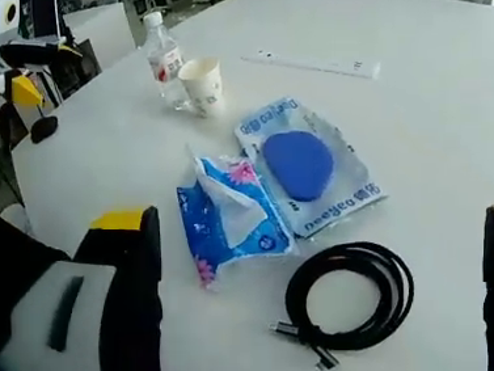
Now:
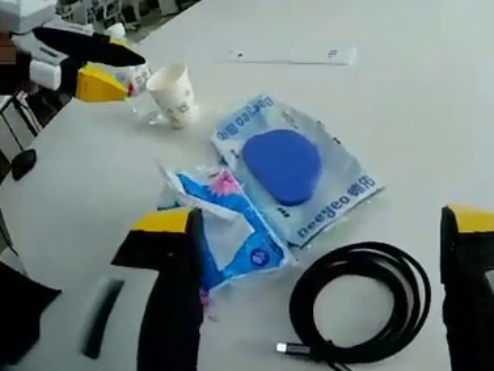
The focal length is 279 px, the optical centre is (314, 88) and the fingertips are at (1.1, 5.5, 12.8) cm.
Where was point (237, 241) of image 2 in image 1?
[250, 226]
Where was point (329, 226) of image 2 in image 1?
[333, 223]
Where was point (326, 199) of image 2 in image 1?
[334, 200]
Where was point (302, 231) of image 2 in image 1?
[308, 225]
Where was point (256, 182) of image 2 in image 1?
[272, 176]
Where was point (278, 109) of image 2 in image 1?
[301, 112]
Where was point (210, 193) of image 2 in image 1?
[229, 180]
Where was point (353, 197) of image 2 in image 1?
[358, 201]
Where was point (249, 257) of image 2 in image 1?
[257, 241]
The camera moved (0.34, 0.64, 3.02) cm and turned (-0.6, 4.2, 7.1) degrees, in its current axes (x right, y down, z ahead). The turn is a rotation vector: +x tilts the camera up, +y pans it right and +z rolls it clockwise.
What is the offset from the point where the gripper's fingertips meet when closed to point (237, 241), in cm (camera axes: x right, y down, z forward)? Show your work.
Same point in image 1: (250, 226)
Lens distortion: too large to triangulate
Estimated depth: about 18.3 cm
Right of the camera: about -5.8 cm
Down from the camera: about 11.6 cm
Offset = (right, down, depth) - fingertips = (-5.8, 11.6, 18.3) - (1.1, 5.5, 12.8) = (-6.9, 6.1, 5.5) cm
Would closing now pinch that exact spot? no
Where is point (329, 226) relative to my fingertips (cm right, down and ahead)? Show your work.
Same point in image 1: (333, 223)
Lens distortion: too large to triangulate
Estimated depth: about 23.1 cm
Right of the camera: about 1.4 cm
Down from the camera: about 12.5 cm
Offset = (right, down, depth) - fingertips = (1.4, 12.5, 23.1) - (1.1, 5.5, 12.8) = (0.3, 7.0, 10.3) cm
Would closing now pinch that exact spot? no
